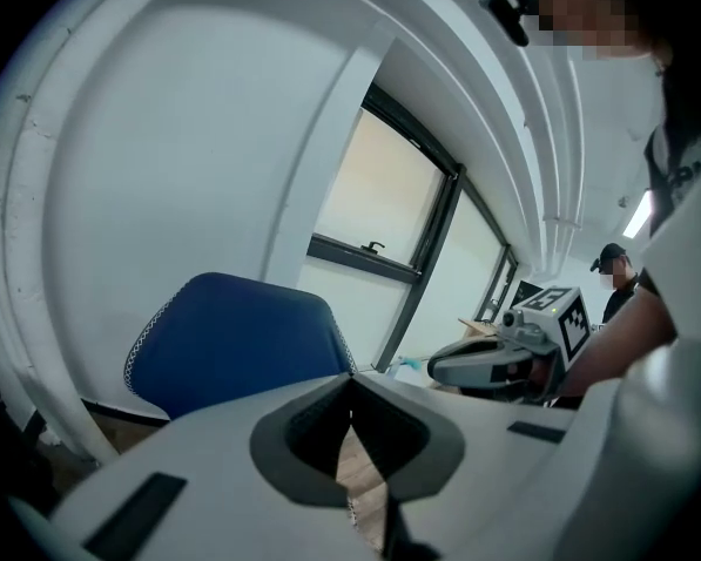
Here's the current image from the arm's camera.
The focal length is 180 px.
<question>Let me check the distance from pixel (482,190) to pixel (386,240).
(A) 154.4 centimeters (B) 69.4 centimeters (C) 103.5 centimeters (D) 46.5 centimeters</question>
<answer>(C) 103.5 centimeters</answer>
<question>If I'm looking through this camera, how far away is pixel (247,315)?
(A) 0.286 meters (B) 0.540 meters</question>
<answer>(A) 0.286 meters</answer>
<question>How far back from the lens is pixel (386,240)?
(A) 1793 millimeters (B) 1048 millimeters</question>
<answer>(B) 1048 millimeters</answer>
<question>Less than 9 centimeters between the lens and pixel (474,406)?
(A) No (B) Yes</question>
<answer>(B) Yes</answer>
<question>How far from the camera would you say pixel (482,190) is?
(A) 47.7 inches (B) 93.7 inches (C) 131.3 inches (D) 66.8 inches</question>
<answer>(A) 47.7 inches</answer>
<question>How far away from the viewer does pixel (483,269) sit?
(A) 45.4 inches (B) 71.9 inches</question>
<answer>(B) 71.9 inches</answer>
